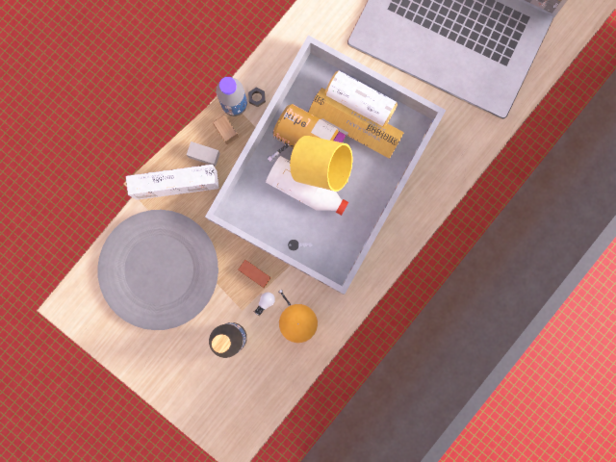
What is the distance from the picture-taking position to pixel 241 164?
166.6 centimetres

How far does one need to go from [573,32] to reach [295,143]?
2.047 ft

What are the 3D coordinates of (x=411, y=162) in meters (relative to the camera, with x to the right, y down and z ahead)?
(0.196, -0.130, 1.668)

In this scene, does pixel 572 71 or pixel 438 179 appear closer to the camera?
pixel 438 179

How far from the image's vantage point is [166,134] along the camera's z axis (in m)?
2.528

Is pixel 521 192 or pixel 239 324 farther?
pixel 521 192

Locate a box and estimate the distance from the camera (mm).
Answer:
(355, 124), 1696 mm

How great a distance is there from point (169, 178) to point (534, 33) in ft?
2.546

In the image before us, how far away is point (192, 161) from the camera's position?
174.1cm

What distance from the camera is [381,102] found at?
1664mm

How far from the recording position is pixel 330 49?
1684mm

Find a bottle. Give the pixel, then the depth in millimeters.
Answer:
[304, 191], 1678 millimeters

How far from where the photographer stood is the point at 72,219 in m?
2.508

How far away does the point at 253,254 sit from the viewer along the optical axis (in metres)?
1.728

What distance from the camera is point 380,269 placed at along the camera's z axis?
172.9 cm

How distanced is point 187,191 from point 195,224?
2.67 inches

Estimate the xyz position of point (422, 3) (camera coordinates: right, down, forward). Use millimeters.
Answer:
(227, -454, 1756)

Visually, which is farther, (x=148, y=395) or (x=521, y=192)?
(x=521, y=192)

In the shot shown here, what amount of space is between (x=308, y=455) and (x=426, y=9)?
1260 millimetres
